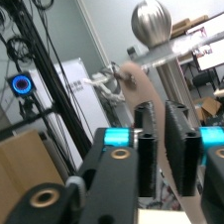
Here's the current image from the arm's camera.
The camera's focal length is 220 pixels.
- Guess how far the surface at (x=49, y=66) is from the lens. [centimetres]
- 151.2 centimetres.
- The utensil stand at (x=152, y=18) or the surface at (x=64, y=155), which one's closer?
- The utensil stand at (x=152, y=18).
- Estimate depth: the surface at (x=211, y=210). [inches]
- 2.7 inches.
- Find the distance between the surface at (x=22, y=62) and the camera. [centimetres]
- 141.8 centimetres.
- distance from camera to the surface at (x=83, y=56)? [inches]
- 138.2 inches.
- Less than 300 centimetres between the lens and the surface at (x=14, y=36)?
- Yes.
